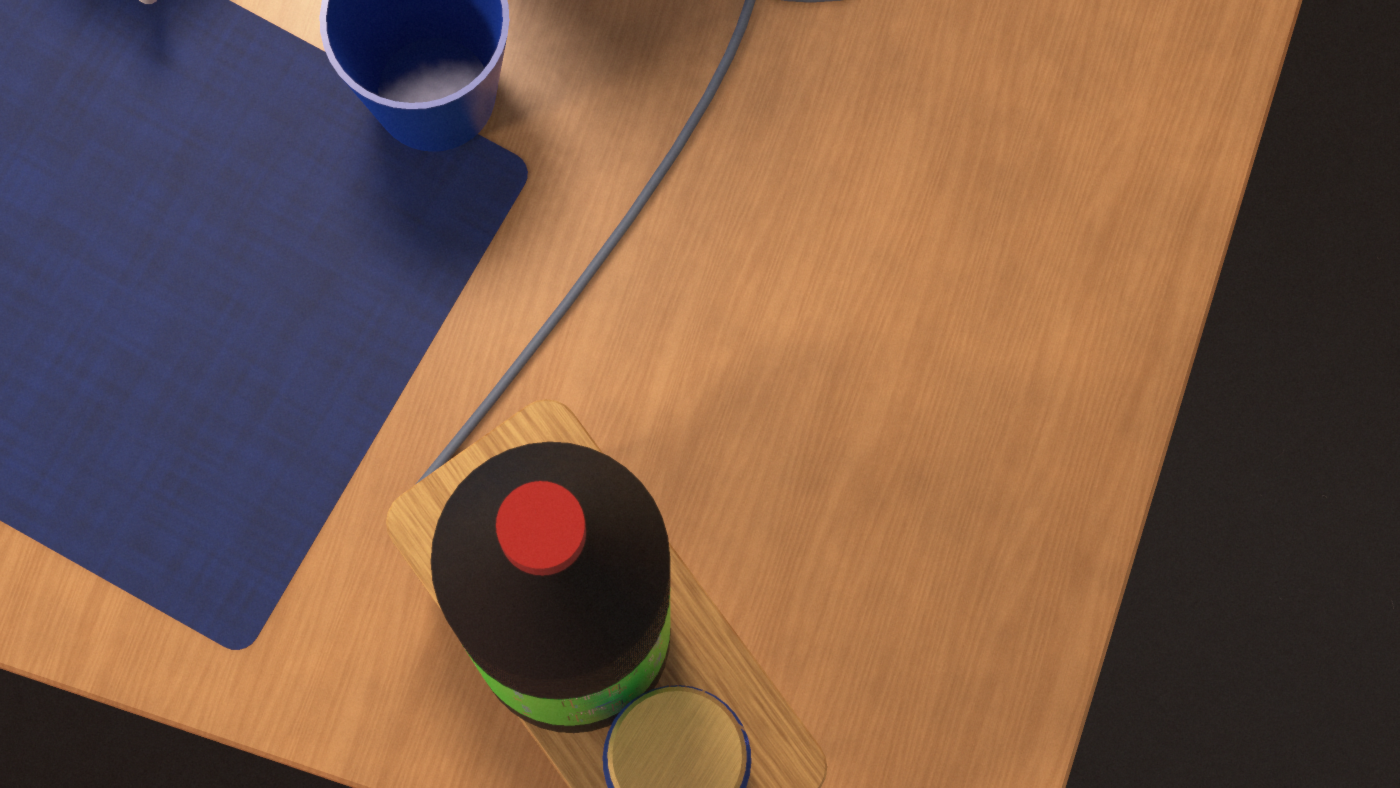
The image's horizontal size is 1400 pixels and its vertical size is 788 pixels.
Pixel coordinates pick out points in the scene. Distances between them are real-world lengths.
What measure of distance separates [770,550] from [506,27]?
283 millimetres

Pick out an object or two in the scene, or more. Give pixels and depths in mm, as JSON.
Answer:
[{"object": "bottle", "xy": [556, 583], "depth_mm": 937}]

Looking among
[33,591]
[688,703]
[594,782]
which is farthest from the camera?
[33,591]

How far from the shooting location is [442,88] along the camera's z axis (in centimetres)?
135.9

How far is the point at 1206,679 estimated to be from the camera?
2236mm

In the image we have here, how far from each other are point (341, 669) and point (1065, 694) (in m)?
0.350

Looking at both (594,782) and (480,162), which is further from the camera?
(480,162)

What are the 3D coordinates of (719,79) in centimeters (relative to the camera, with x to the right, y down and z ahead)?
(1.0, -15.9, 136.1)

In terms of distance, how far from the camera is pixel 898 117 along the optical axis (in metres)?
1.363

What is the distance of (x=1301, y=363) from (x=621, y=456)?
1114 millimetres

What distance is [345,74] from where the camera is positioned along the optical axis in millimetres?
1250

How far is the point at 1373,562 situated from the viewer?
2.258m

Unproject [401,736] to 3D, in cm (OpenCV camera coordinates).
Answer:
(-14.3, 16.5, 129.6)

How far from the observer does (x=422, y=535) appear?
1.227 m

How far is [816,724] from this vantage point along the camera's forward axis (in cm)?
129.9

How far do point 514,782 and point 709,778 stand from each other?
0.688 feet

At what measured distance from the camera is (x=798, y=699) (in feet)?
4.271

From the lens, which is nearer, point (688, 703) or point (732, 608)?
point (688, 703)
